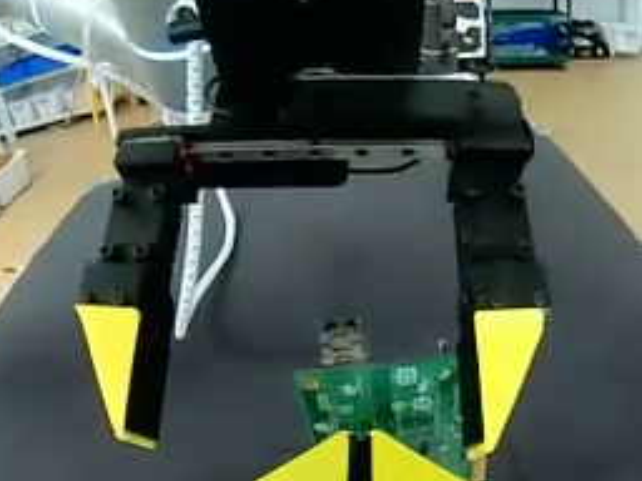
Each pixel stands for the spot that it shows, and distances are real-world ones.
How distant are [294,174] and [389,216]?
14.74 inches

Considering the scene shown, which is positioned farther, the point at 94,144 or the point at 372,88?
the point at 94,144

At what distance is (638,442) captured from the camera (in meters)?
0.26

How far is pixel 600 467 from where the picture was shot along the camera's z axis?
259 millimetres

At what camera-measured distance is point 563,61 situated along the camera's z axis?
3.48 m

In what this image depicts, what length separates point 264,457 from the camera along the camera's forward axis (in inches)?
12.62

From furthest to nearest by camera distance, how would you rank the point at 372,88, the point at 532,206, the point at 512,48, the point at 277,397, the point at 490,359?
the point at 512,48, the point at 532,206, the point at 277,397, the point at 372,88, the point at 490,359

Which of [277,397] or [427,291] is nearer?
[277,397]

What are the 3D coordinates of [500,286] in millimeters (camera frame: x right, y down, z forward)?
(47, 12, 133)

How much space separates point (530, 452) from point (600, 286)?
17.6cm

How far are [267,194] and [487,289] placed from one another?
0.52 m

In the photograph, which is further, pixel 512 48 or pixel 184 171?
pixel 512 48

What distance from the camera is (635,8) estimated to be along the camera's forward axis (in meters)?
3.61

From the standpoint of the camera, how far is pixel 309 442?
0.33 meters

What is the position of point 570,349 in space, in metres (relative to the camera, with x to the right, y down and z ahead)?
(0.177, 0.079, 0.344)

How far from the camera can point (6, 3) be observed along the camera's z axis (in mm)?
448

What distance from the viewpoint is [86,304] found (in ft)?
0.46

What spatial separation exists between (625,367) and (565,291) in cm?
9.6

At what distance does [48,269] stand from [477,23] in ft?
11.02

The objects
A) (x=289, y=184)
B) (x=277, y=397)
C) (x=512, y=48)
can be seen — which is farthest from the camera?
(x=512, y=48)

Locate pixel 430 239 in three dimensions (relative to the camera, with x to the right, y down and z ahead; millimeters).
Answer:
(104, -1, 500)

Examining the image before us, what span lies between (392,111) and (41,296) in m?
0.51

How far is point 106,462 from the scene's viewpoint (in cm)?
33.1
